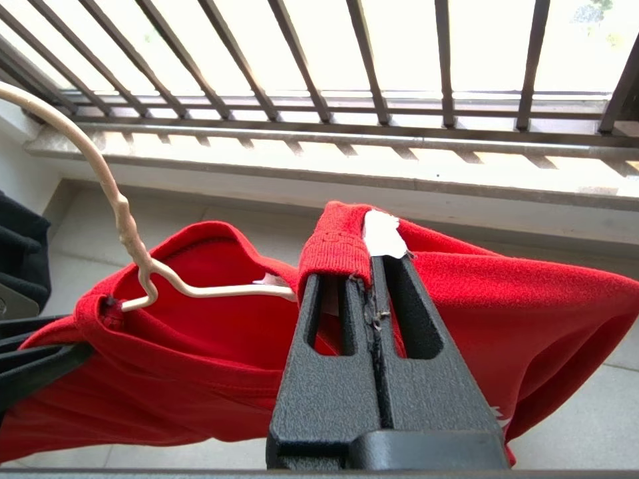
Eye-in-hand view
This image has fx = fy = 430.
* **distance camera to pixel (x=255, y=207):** 132.8 cm
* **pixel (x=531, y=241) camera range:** 100.7 cm
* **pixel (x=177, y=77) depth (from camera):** 104.9 cm
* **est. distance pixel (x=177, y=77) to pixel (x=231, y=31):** 27.5 cm
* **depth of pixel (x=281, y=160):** 99.7 cm
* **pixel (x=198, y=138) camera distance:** 111.5 cm
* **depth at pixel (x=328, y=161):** 95.3 cm
